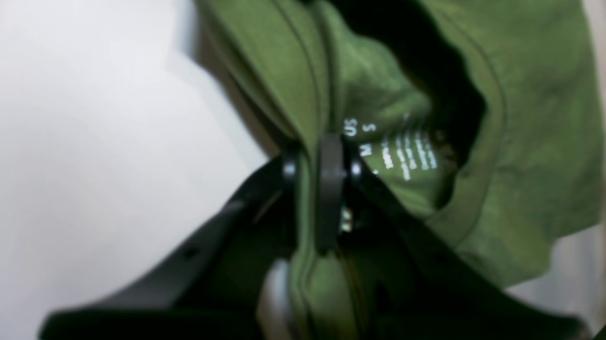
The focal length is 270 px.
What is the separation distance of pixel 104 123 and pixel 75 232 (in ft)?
0.121

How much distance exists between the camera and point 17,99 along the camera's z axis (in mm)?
86

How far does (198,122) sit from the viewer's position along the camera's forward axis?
0.104 metres

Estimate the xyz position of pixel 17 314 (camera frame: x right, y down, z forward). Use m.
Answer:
(-0.087, 0.044, 0.084)

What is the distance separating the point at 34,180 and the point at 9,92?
2.8cm

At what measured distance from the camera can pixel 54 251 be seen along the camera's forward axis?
0.088 metres

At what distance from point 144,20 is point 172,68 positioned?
0.73 inches

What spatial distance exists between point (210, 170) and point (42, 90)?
57 millimetres

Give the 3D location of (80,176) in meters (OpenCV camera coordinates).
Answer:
(-0.073, 0.002, 0.091)

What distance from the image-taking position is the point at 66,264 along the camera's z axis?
9.0 cm

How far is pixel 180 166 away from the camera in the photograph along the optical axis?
0.331 ft

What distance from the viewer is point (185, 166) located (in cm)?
10.1

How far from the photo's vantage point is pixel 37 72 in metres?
0.088

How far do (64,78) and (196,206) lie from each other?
59mm

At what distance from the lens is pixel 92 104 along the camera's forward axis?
9.3 centimetres

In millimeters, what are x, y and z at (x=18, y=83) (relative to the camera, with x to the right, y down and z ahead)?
(-88, -27, 86)

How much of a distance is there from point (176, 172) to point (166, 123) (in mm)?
18

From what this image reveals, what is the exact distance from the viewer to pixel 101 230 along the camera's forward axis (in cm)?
9.3
